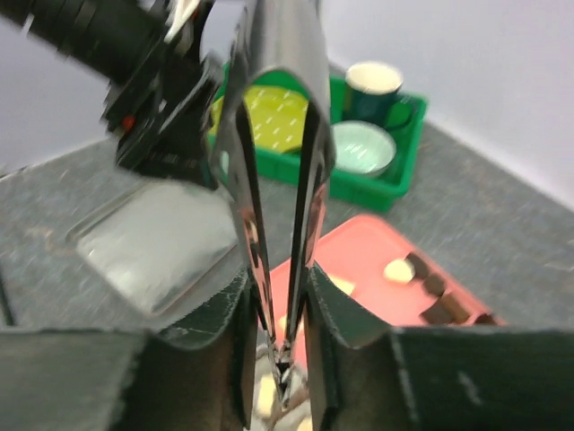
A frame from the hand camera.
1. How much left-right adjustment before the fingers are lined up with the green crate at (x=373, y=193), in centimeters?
12.4cm right
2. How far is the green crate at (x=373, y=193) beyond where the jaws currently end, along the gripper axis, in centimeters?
25.2cm
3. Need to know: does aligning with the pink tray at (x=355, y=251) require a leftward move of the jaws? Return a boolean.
False
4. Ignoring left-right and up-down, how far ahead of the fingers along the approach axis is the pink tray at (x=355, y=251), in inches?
7.2in
